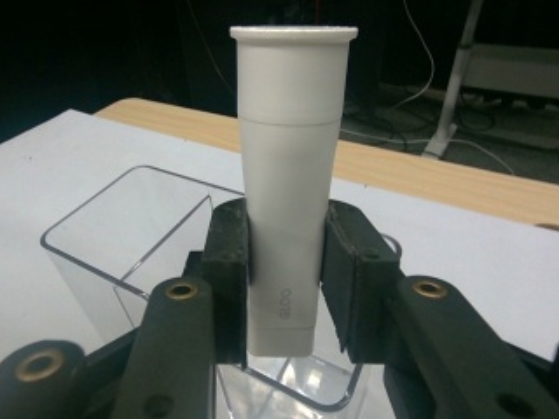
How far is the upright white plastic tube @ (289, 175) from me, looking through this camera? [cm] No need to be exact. I'd estimate 7 cm.
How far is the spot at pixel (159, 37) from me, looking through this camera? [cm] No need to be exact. I'd estimate 123 cm.
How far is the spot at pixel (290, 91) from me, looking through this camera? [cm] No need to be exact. I'd estimate 7 cm.
